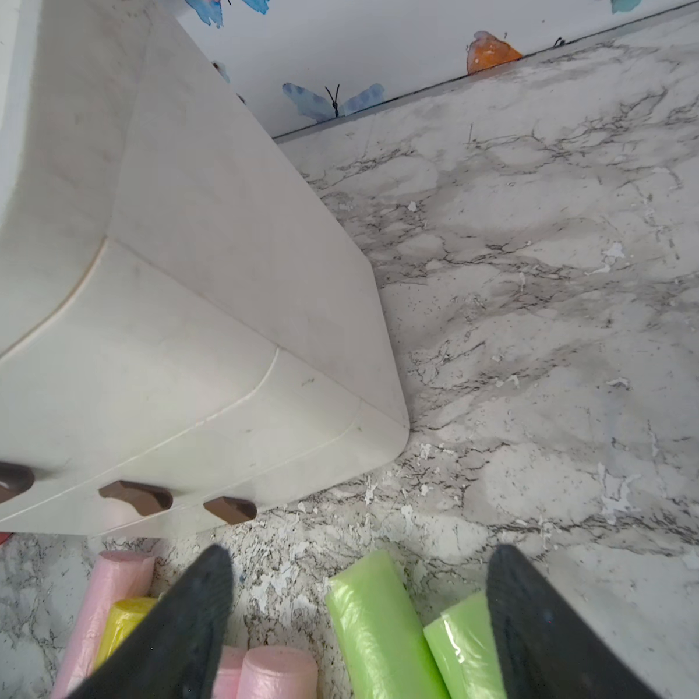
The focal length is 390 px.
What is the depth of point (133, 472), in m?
0.216
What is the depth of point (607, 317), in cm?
26.4
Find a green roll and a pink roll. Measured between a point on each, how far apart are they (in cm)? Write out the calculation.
Green roll: pixel (377, 627), depth ≈ 22.1 cm
Pink roll: pixel (281, 671), depth ≈ 23.8 cm
Difference across the image ≈ 6.8 cm
Depth difference = 23.8 - 22.1 = 1.7 cm
Total distance = √(difference across the image² + depth difference²) = √(6.8² + 1.7²) = 7.0 cm
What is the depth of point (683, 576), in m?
0.201
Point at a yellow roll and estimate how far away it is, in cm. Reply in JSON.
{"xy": [129, 610], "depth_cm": 30.9}
